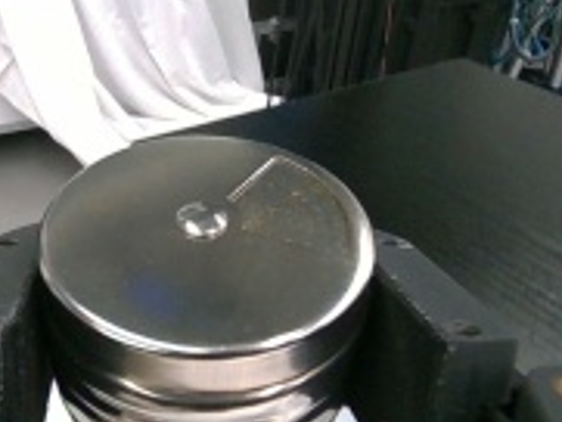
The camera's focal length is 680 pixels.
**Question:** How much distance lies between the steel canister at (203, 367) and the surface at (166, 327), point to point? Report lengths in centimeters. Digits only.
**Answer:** 0.6

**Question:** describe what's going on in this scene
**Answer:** a shiny, round metal container sits between two dark gripper jaws, with its flat lid facing the camera. behind it there's a black tabletop, with a white cloth hanging on the left. some cables are visible in the background at the top right.

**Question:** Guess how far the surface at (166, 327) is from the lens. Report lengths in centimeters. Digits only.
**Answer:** 7.5

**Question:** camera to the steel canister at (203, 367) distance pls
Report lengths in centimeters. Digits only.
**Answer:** 7.4

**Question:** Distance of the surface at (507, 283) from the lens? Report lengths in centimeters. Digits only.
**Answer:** 22.2

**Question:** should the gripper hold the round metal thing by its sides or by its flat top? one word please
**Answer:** sides

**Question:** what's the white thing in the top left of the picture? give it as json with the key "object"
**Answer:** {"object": "white draped cloth"}

